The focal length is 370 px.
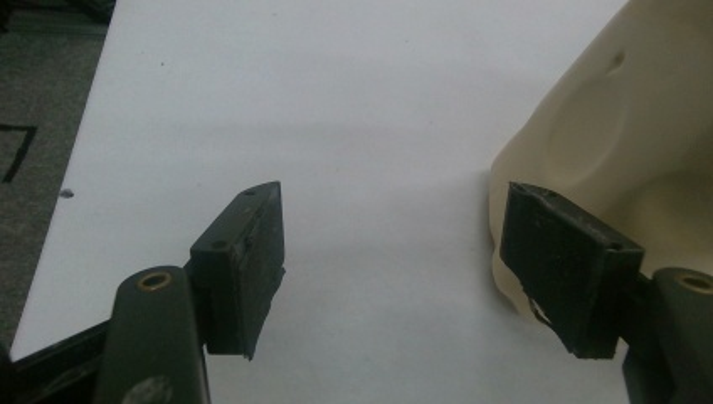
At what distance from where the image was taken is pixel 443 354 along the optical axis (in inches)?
5.14

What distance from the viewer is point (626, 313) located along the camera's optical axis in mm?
68

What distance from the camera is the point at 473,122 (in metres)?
0.195

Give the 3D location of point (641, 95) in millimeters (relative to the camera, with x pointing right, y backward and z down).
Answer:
(71, -90, -27)

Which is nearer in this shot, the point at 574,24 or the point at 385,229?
the point at 385,229

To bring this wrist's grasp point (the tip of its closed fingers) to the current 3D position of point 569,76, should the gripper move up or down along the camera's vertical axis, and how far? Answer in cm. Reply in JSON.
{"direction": "up", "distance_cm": 4.3}

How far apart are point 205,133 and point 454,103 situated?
12.8 cm

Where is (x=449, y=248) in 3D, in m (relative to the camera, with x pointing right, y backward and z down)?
(0.039, -0.153, 0.019)

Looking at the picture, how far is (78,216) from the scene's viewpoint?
0.131m

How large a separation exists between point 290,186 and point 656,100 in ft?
0.399

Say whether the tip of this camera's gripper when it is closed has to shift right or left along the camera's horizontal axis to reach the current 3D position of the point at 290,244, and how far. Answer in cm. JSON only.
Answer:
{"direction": "left", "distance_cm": 3.6}

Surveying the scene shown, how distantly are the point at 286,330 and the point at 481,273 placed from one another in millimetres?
81

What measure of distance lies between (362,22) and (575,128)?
0.152m

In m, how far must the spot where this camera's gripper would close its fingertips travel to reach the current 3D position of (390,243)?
0.041

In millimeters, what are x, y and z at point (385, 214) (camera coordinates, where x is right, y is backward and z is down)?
(12, -156, 5)

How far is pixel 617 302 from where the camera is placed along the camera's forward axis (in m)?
0.069

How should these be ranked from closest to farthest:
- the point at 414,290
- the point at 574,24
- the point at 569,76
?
1. the point at 569,76
2. the point at 414,290
3. the point at 574,24

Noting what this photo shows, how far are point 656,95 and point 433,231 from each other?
0.089 metres

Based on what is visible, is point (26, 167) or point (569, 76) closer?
point (569, 76)

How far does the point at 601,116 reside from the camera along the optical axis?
0.102m

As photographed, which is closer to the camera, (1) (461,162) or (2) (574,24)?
(1) (461,162)

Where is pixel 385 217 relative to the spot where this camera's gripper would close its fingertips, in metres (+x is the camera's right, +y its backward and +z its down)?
(0.003, -0.043, 0.005)

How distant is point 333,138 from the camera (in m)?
0.171

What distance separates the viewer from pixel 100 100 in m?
0.159

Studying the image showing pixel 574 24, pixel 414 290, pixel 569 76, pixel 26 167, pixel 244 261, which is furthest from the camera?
pixel 26 167

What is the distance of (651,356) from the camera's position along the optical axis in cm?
6.2

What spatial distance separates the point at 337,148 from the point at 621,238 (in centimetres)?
12.0
